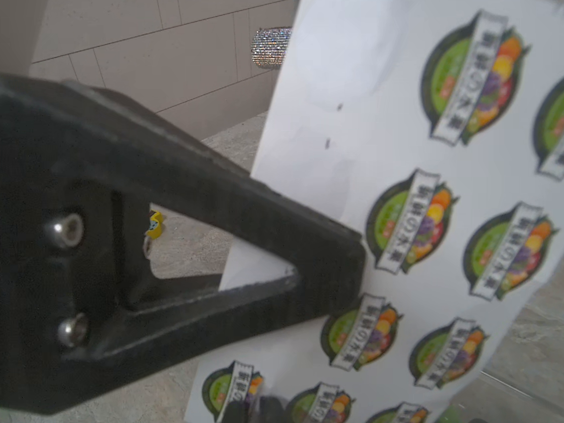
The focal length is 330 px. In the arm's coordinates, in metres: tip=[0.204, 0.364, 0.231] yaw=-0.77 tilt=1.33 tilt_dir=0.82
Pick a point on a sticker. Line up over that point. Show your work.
Sticker: at (472, 69)
Spot straight below the gripper: (252, 414)
Gap right in the picture ~ 0.048 m
Gap up in the picture ~ 0.031 m
Picture right, in the arm's axes = (cos(yaw), sin(yaw)) = (cos(-0.77), sin(-0.77)) = (0.718, -0.696)
Picture up, in the arm's axes = (-sin(yaw), cos(yaw)) = (0.696, 0.718)
Move = gap right * picture right + gap up * picture up = 0.048 * (0.718, -0.696) + 0.031 * (0.696, 0.718) = (0.056, -0.011) m
New position = tip + move = (0.204, 0.364) + (0.056, -0.011) = (0.260, 0.353) m
Length of the move = sqrt(0.056**2 + (-0.011)**2) = 0.057 m
Already lined up (within 0.02 m)? 0.057 >= 0.02, so no
